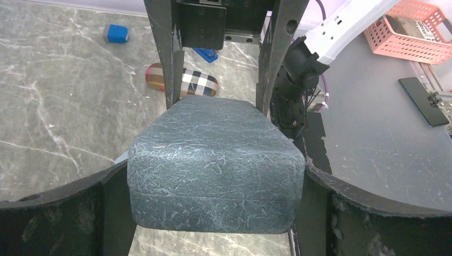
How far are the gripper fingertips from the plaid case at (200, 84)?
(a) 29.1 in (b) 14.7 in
(b) 14.7 in
